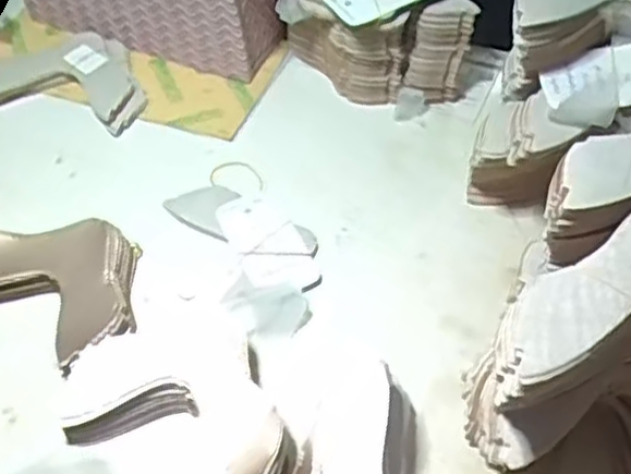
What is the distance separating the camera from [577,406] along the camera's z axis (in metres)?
0.450

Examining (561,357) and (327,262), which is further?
(327,262)

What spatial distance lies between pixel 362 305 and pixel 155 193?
21.4 cm

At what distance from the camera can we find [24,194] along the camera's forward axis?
690 millimetres

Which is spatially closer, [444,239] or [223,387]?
[223,387]

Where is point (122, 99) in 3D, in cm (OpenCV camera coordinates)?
(-17.7, -12.7, 71.9)

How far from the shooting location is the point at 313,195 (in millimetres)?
648

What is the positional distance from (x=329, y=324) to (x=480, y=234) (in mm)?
150

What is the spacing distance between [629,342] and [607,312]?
67 mm

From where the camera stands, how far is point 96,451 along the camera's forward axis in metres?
0.527

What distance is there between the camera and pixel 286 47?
764 millimetres

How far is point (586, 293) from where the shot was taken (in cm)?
38.1

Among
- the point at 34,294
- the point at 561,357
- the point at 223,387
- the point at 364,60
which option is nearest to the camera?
the point at 561,357

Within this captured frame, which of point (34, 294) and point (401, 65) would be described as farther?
point (401, 65)

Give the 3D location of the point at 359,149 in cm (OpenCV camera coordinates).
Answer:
(3.9, -7.8, 68.6)

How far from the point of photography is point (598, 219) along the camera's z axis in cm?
41.7

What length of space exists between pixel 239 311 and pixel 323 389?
3.35 inches

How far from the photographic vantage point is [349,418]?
0.461m

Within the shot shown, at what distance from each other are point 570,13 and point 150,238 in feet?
1.220

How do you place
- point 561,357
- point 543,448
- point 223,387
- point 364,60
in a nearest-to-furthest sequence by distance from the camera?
1. point 561,357
2. point 543,448
3. point 223,387
4. point 364,60

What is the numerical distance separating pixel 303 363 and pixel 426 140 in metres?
0.243

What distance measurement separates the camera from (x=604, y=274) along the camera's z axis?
385 millimetres

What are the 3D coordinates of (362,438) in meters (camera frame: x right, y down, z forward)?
(0.028, 0.118, 0.452)
